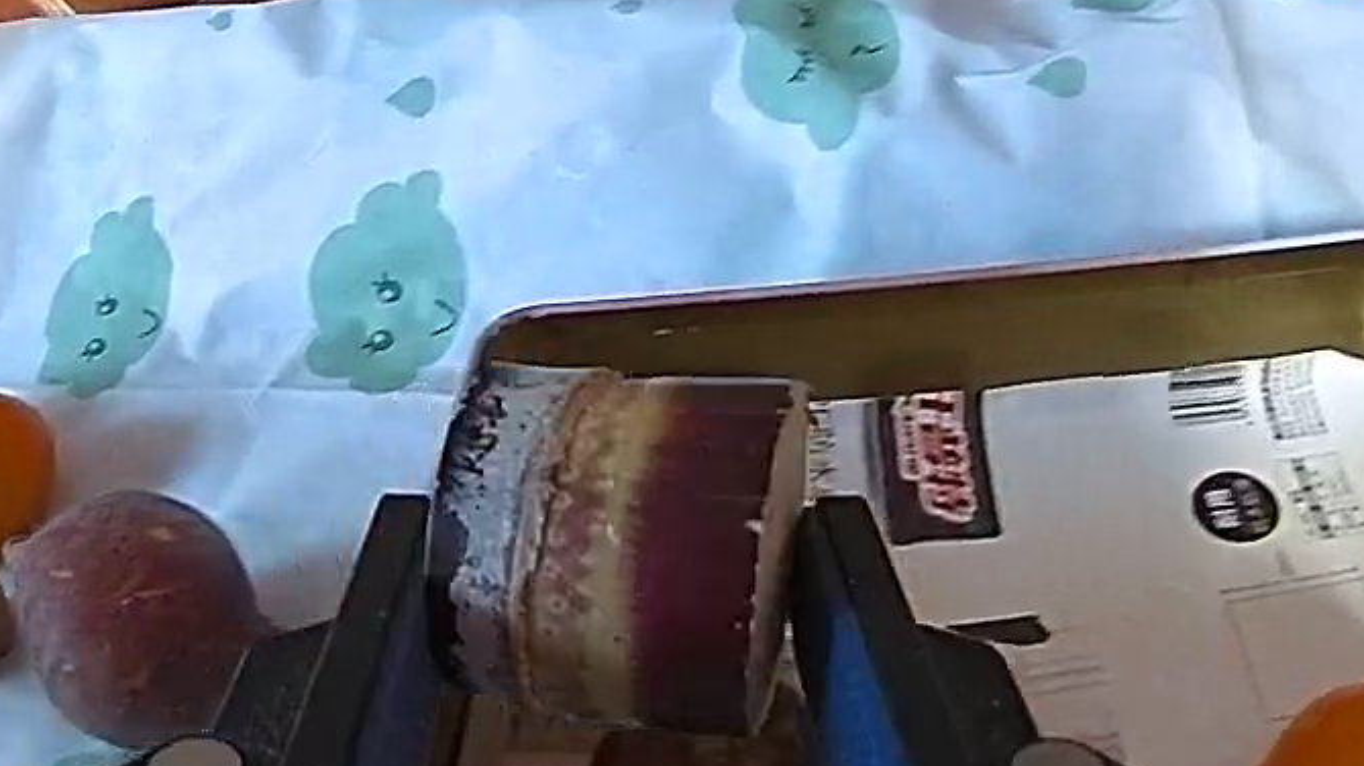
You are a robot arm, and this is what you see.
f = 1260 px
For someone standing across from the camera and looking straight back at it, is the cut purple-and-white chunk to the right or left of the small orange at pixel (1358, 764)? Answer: Right.
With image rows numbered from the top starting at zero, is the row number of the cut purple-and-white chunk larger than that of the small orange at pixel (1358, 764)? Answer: No.
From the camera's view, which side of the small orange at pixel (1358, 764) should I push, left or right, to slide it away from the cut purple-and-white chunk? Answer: Left.
